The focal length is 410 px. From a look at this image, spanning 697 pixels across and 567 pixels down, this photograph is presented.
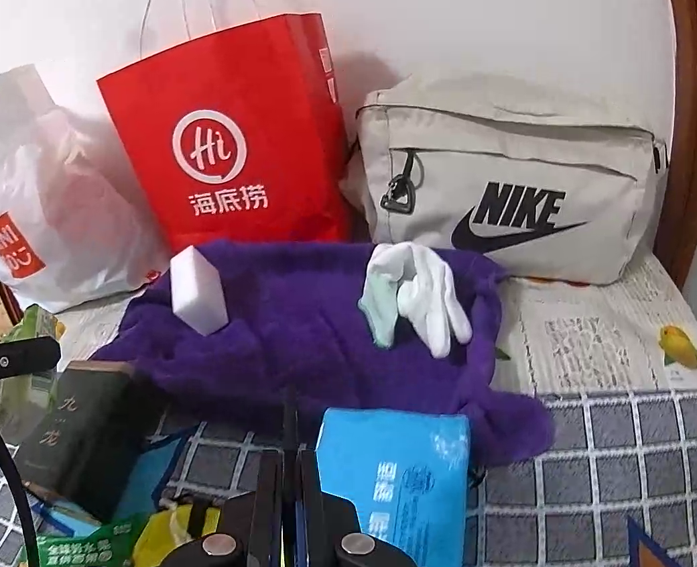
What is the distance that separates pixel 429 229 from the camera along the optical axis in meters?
0.406

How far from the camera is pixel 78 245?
1.358 feet

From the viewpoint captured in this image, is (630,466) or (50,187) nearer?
(630,466)

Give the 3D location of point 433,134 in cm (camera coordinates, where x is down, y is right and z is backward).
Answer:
(-14.7, 8.6, -38.1)

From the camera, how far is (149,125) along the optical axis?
39.2 cm

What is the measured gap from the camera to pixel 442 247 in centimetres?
41.0

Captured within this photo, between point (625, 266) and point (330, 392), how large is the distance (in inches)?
14.07

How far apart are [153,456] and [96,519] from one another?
0.073 meters

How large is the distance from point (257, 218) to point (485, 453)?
33.0 centimetres

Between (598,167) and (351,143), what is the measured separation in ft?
0.937

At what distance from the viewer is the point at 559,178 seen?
0.361 meters

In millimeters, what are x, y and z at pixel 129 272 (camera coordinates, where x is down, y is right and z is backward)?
(-23, -274, -470)

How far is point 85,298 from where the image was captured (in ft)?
1.497

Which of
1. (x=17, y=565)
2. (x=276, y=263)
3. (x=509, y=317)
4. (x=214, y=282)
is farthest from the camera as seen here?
(x=276, y=263)

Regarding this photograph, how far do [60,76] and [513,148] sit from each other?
623 millimetres

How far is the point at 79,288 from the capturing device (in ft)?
1.454

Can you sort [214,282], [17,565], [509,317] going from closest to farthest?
[17,565] → [509,317] → [214,282]

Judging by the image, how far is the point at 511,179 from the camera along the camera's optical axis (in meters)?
0.369

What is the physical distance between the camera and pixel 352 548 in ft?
0.227

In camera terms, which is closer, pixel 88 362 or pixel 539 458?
pixel 539 458

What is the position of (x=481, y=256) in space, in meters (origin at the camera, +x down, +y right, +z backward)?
(-0.029, 0.130, -0.390)

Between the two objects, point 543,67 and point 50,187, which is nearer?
point 50,187

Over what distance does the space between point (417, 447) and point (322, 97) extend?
13.55 inches
